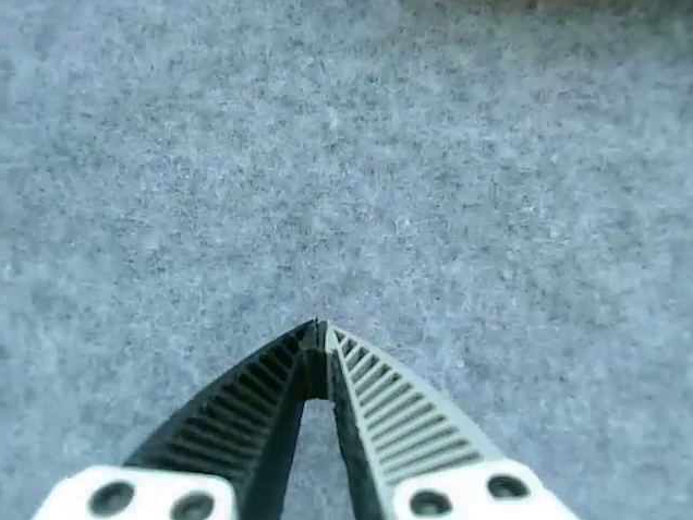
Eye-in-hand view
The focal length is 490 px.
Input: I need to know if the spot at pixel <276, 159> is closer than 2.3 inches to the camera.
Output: no
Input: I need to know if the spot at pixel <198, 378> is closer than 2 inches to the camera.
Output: no
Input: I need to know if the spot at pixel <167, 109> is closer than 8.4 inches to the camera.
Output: yes
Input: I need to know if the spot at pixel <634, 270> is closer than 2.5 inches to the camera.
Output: no
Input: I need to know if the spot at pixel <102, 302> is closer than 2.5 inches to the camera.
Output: no
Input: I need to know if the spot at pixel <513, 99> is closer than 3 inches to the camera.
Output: no
